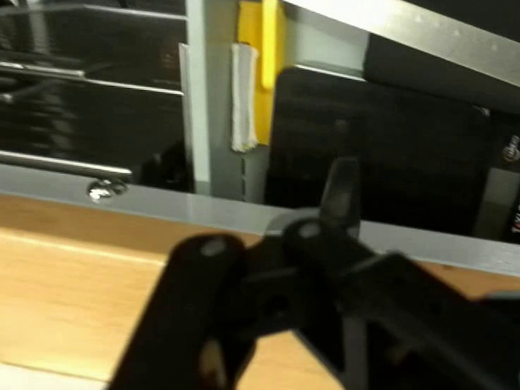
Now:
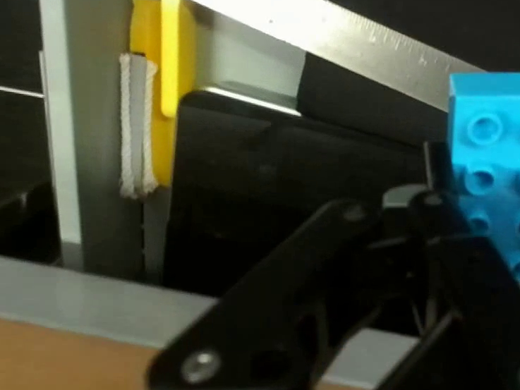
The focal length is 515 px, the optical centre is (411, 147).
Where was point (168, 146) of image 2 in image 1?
[267, 111]
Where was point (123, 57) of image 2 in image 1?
[234, 46]
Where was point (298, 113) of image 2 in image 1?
[364, 80]
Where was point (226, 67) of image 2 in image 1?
[308, 49]
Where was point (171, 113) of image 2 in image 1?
[269, 86]
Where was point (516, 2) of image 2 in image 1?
out of view
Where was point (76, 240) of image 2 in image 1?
[206, 180]
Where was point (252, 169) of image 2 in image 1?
[331, 125]
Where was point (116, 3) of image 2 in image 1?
[229, 6]
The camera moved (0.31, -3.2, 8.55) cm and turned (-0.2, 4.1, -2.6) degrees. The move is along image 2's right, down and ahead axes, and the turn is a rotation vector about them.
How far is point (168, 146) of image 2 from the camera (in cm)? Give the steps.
In image 1: (267, 111)
Lens distortion: small
Without the rotation = (267, 111) rotated by (0.2, -4.1, 2.6) degrees = (228, 101)
Parallax in x = 228 − 168 = 60 px
Pixels from centre = 228 − 411 = -183 px
Depth = (focal length × move right − pixels from centre × move ahead) / parallax = (515 × 0.31 − (-183) × 8.55) / 60 = (159.65 − (-1564.65)) / 60 = 1724.3 / 60 = 28.7 cm
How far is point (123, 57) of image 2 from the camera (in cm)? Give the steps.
In image 1: (234, 46)
Lens distortion: small
Without the rotation = (234, 46) rotated by (0.2, -4.1, 2.6) degrees = (197, 32)
Parallax in x = 197 − 123 = 74 px
Pixels from centre = 197 − 411 = -214 px
Depth = (focal length × move right − pixels from centre × move ahead) / parallax = (515 × 0.31 − (-214) × 8.55) / 74 = (159.65 − (-1829.7)) / 74 = 1989.35 / 74 = 26.9 cm
